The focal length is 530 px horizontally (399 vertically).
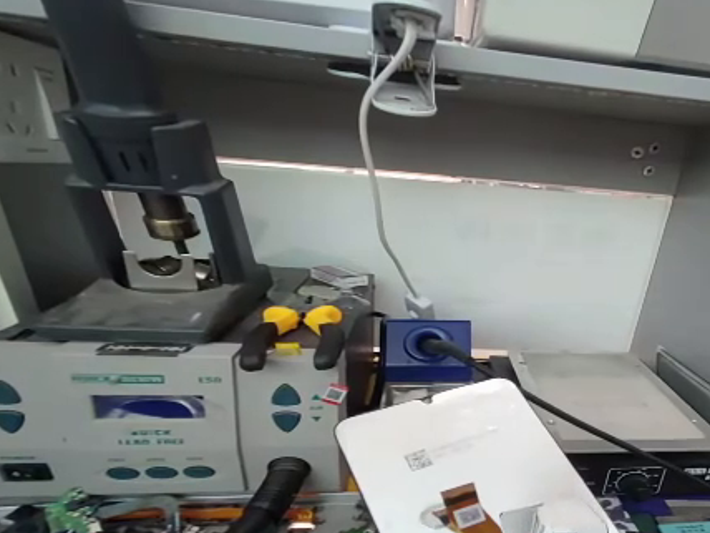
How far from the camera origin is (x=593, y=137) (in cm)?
46.6

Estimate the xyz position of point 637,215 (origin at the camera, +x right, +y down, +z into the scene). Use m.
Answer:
(0.279, -0.074, 0.501)

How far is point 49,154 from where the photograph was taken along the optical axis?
400mm

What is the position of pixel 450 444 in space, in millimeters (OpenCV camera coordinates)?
(32, 84, 181)

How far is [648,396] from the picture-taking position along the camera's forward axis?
361mm

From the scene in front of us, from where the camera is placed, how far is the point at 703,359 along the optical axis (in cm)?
39.6

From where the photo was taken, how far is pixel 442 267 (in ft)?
1.83

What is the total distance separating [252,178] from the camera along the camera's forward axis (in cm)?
54.5

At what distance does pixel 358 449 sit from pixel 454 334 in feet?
0.80

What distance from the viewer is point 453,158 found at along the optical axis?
19.47 inches

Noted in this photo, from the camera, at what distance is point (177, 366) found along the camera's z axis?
307 mm

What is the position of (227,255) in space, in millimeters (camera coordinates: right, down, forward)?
(-70, -6, 358)

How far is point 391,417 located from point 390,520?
1.87 inches

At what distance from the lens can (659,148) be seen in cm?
46.9
